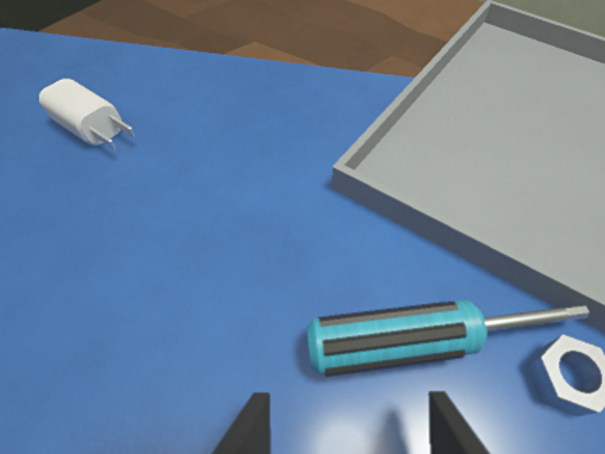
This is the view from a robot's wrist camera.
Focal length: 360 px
Prompt: For the fingers to point straight at the tray at 551,173, how much horizontal and vertical travel is needed?
[A] 4.6 in to the right; 4.1 in up [B] 4.6 in to the left; 4.1 in up [C] 4.6 in to the right; 4.1 in down [D] 4.6 in to the left; 4.1 in down
Response: [A]

Prompt: Current distance from fingertips to the plug at 83,112?
[A] 5.8 in [B] 8.1 in
Response: [B]

Prompt: How far to the side of the end effector does the nut at 586,370 lie?
[A] 3.8 in to the right [B] 3.8 in to the left
Response: [A]

